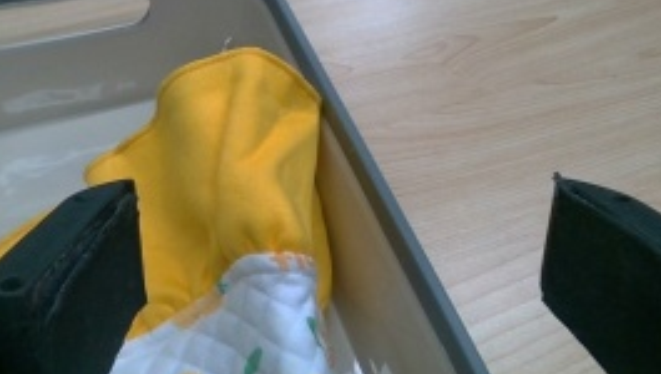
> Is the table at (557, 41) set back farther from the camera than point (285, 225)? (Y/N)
Y
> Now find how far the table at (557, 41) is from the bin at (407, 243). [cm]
27.9
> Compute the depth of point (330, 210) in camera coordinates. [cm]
22.6
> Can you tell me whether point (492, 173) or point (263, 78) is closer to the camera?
point (263, 78)
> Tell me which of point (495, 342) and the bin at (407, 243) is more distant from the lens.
point (495, 342)
